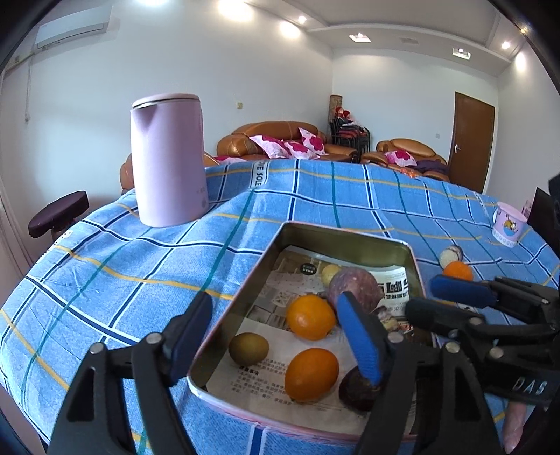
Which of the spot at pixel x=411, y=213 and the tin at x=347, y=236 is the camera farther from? spot at pixel x=411, y=213
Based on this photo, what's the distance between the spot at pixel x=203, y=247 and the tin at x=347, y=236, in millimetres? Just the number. 175
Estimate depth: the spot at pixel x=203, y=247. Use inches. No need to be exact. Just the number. 10
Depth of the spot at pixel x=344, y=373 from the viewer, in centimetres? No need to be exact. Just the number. 13
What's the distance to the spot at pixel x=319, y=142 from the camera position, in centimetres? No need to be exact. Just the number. 295
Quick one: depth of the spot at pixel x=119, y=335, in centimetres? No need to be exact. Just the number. 15
